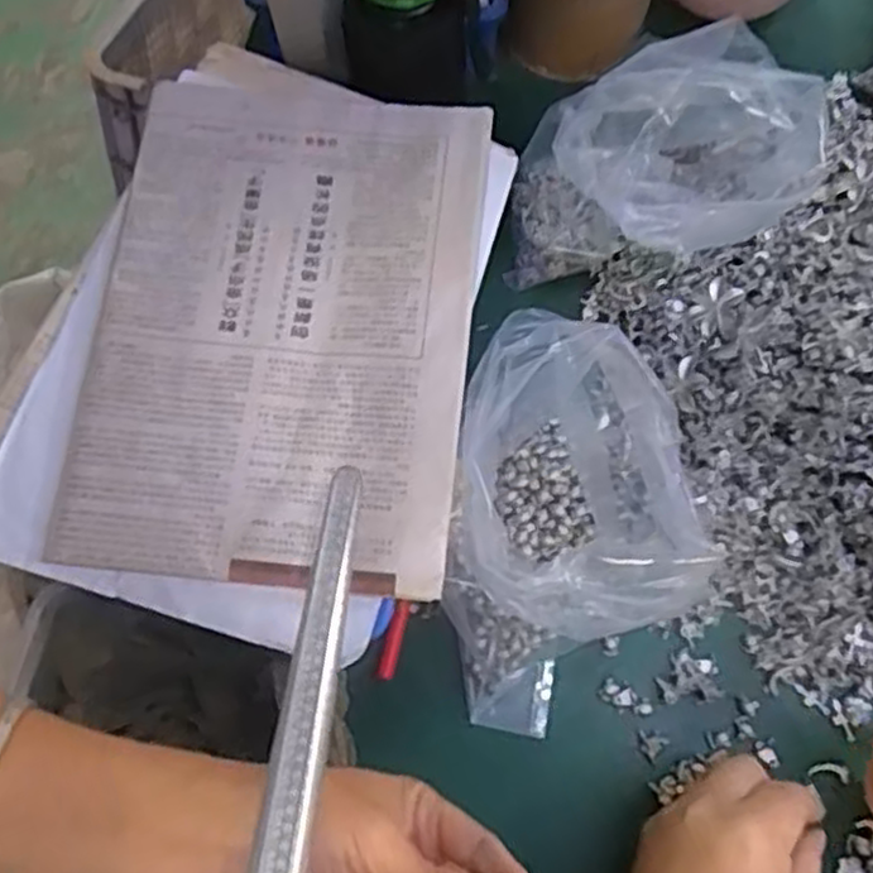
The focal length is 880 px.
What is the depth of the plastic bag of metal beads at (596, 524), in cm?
45.7
